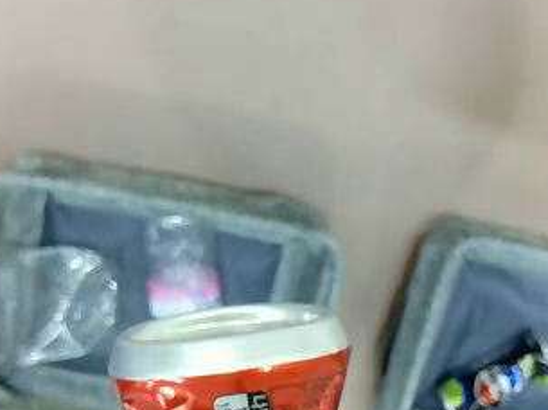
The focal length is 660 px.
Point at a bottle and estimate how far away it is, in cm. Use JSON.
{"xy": [182, 243], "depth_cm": 51.6}
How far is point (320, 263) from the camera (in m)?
0.523
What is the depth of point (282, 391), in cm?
11.2
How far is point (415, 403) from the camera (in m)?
0.616
